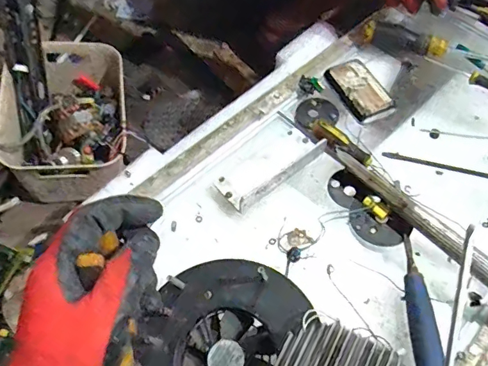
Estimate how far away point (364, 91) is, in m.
0.600
